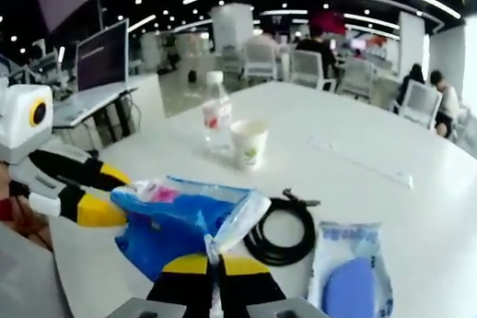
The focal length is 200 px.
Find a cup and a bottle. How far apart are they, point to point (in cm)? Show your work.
Cup: pixel (254, 146), depth ≈ 34.0 cm
Bottle: pixel (217, 104), depth ≈ 36.8 cm
Offset across the image ≈ 10.7 cm
Depth offset = 36.8 − 34.0 = 2.8 cm
Distance = √(offset across the image² + depth offset²) = √(10.7² + 2.8²) = 11.1 cm
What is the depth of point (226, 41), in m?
4.414
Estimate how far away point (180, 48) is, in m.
4.456
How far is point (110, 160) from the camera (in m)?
0.466
